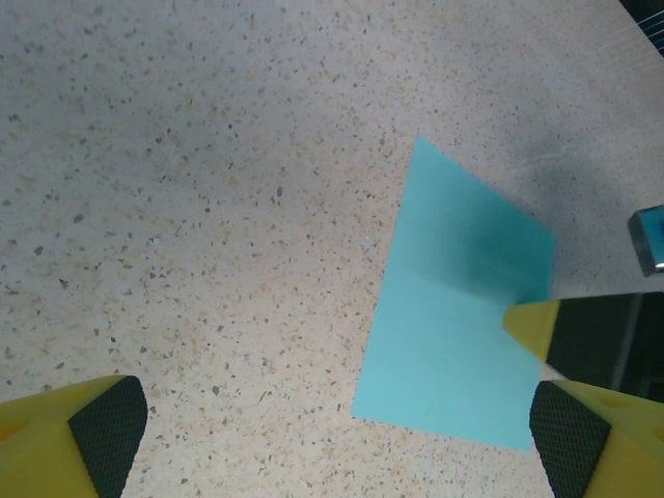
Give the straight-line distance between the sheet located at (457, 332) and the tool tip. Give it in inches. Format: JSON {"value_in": 8}
